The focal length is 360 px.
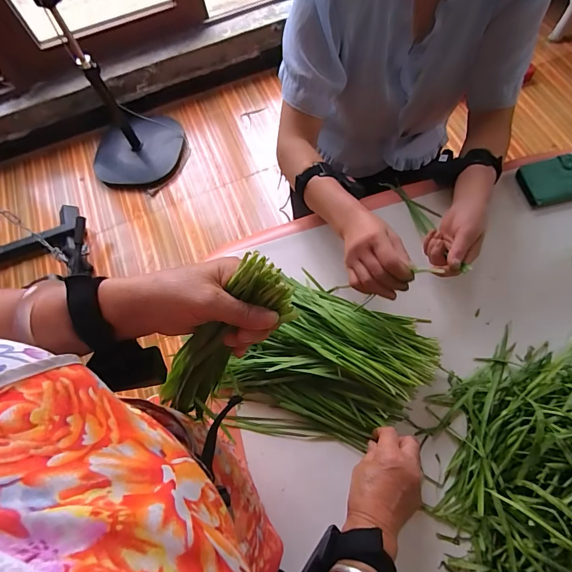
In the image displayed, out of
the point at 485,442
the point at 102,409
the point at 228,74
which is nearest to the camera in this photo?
the point at 102,409

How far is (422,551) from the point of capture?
16.24 inches

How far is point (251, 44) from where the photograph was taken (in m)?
1.798

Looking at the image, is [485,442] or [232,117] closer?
[485,442]

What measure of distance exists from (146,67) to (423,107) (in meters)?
1.483

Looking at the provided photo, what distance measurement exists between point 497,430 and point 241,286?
390 millimetres

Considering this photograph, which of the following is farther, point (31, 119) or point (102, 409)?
point (31, 119)

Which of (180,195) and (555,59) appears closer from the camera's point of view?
(180,195)

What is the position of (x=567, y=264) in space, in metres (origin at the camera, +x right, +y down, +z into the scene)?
(0.448, -0.032, 0.558)

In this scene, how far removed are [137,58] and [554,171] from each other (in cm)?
174.3

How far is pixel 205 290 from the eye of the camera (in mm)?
278

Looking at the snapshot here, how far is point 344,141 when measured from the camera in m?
0.800

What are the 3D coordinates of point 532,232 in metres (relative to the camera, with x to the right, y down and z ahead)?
(0.406, -0.085, 0.584)

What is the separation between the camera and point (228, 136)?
5.726 ft

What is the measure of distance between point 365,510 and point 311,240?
1.350 ft

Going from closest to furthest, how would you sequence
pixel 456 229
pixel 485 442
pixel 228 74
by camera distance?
pixel 485 442, pixel 456 229, pixel 228 74

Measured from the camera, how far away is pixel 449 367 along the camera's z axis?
1.652 feet

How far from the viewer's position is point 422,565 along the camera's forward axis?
0.407 m

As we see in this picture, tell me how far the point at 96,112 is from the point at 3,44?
0.348 m

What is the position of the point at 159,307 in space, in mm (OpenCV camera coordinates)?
(-98, 18, 282)

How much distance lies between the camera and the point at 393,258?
0.430 meters

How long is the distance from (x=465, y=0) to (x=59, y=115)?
69.43 inches

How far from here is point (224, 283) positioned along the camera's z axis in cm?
29.0
